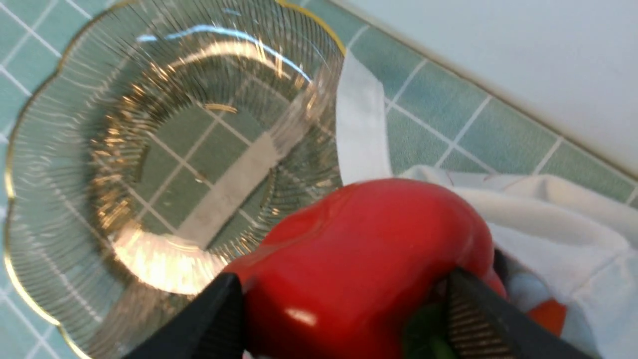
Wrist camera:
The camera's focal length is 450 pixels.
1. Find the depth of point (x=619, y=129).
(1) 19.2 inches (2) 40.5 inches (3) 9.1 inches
(3) 9.1 inches
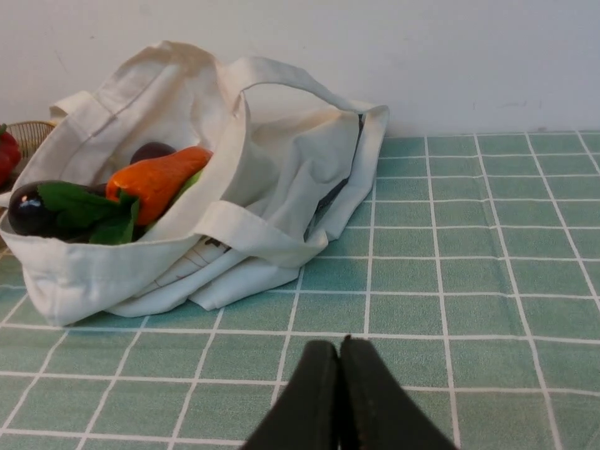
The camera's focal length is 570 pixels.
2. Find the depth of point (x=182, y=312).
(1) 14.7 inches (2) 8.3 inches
(1) 14.7 inches
